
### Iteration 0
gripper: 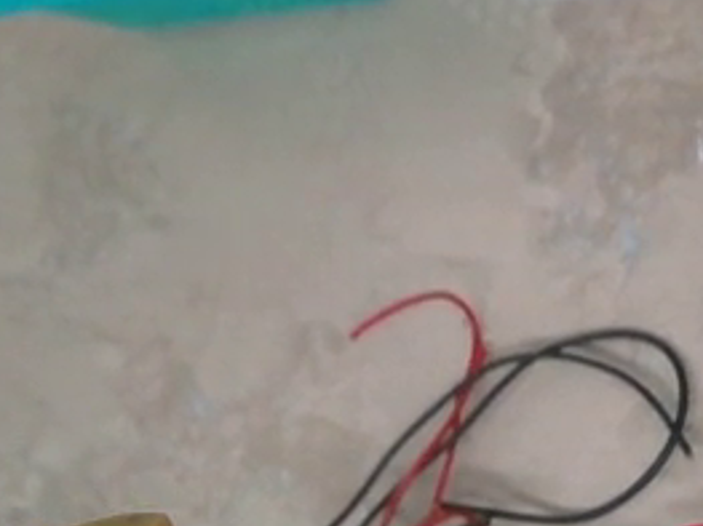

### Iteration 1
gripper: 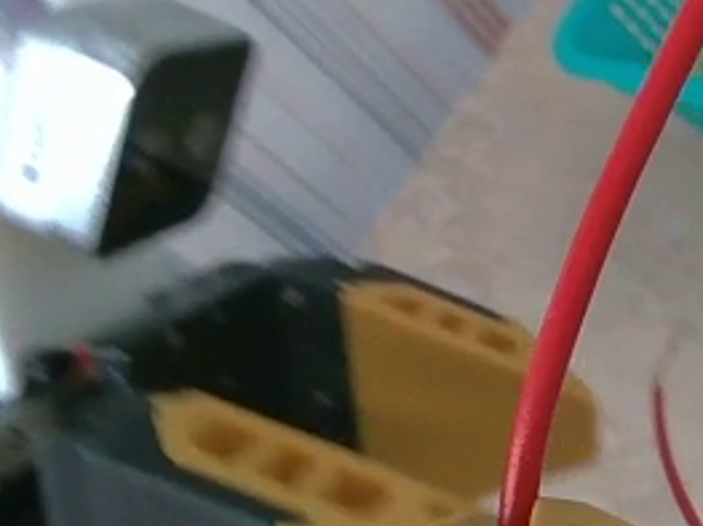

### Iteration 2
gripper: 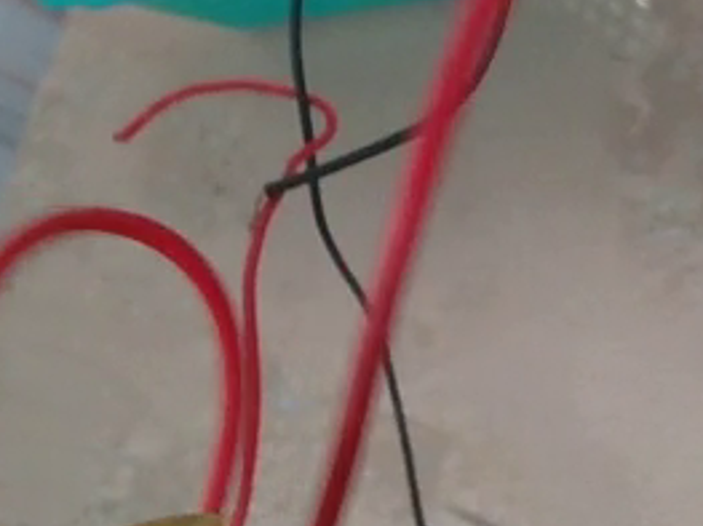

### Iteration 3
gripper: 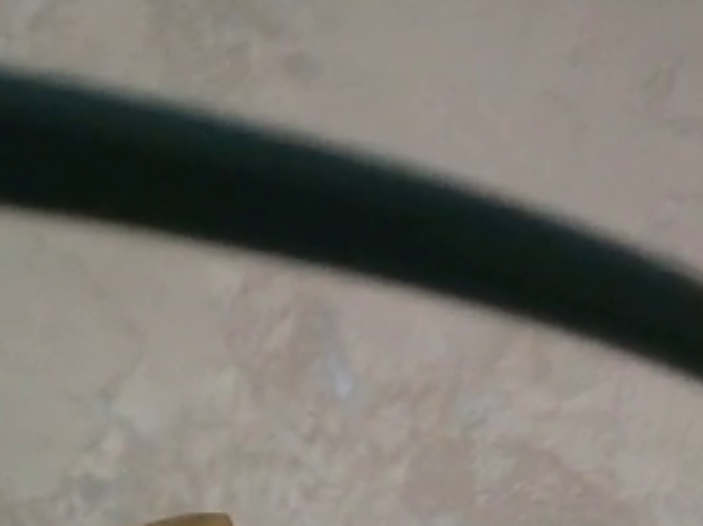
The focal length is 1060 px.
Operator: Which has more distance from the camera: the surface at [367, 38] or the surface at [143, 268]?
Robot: The surface at [143, 268].
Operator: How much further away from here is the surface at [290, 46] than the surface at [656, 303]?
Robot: About 30.2 cm.
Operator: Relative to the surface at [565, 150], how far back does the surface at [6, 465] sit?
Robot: About 18.0 cm.
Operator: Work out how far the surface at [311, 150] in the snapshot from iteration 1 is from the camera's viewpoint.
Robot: About 78.2 cm.
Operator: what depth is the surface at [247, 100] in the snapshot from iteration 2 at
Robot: About 58.7 cm.
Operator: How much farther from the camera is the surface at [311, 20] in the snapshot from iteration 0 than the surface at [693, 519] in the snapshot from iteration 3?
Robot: 31.5 cm.
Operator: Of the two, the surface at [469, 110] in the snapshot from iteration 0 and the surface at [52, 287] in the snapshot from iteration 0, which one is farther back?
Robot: The surface at [52, 287] in the snapshot from iteration 0.
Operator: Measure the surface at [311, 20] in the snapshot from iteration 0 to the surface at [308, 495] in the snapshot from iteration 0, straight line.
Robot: About 22.9 cm.
